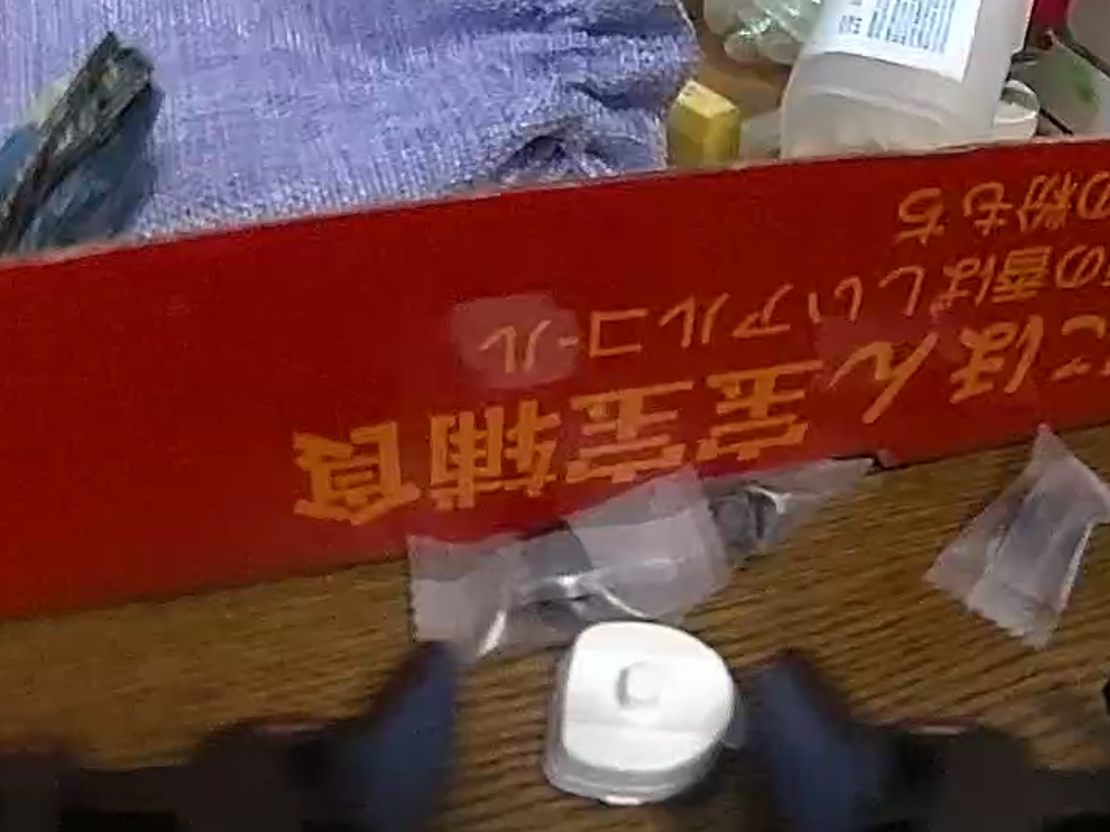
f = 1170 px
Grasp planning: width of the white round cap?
Around 26 mm
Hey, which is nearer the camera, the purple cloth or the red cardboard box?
The red cardboard box
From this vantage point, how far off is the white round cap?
Around 163 mm
